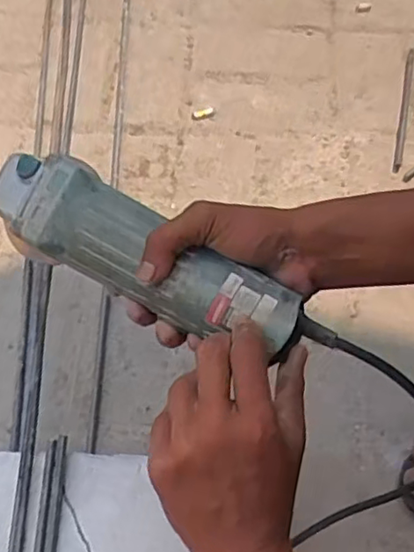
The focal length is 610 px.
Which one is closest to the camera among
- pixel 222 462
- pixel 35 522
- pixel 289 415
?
pixel 222 462

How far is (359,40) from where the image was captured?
0.963m

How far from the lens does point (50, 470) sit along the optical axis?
53.2 cm

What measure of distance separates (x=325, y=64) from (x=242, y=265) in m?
0.629

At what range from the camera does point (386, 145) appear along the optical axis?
0.846 m

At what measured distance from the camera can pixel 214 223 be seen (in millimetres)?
390

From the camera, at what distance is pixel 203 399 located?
33.1 cm

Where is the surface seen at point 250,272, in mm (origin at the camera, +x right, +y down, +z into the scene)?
(29, -1, 397)

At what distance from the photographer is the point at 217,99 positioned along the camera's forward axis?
89.7 centimetres

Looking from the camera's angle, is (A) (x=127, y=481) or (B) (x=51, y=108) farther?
(B) (x=51, y=108)

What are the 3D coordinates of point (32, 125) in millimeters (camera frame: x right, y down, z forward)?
(-234, -198, 887)

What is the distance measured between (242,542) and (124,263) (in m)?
0.192

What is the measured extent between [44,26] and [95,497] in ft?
2.425

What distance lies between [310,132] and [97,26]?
0.389 meters

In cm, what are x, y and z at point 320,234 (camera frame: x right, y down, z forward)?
(7.5, -2.6, 40.3)

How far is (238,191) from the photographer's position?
0.814 meters

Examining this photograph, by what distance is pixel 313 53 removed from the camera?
94.9 centimetres

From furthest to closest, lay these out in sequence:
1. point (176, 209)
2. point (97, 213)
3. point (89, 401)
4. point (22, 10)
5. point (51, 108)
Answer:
point (22, 10), point (51, 108), point (176, 209), point (89, 401), point (97, 213)

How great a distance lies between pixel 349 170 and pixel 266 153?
113mm

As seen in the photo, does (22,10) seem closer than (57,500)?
No

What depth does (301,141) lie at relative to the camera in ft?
2.780

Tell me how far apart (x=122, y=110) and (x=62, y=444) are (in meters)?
0.515

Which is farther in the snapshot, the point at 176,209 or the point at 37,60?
the point at 37,60
